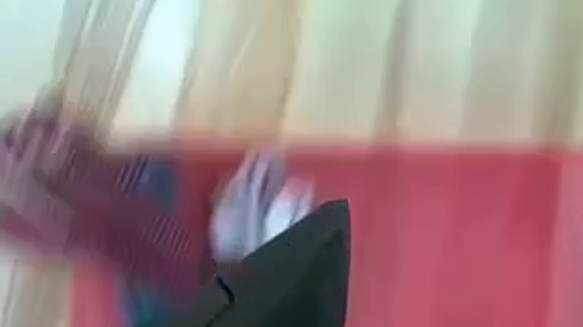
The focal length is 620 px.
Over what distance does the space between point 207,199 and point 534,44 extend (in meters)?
0.184

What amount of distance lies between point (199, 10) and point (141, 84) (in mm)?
36

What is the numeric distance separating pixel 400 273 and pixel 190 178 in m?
0.110

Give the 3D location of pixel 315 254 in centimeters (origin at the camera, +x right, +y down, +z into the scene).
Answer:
(0.3, 1.2, 8.4)

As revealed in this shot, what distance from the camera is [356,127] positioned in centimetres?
27.7

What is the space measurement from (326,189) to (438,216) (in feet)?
0.205

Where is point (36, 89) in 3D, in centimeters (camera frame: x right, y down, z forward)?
(-8.7, -2.6, 23.3)

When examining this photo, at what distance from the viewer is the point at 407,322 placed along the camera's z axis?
300 mm

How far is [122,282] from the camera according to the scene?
0.251 metres

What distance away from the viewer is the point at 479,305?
31.4cm

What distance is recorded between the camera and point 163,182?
0.825 ft

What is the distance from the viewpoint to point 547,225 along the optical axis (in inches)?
12.77

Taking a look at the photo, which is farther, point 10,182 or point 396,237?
point 396,237

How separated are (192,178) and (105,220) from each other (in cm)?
3.4

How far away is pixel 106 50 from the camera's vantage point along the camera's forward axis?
23.9 cm

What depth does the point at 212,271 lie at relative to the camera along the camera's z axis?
262mm

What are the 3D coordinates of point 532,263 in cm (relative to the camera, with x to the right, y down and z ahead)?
(13.3, 5.6, 32.4)

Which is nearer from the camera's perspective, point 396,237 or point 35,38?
point 35,38

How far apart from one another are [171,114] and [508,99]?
0.167 meters

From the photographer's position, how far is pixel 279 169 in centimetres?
25.3
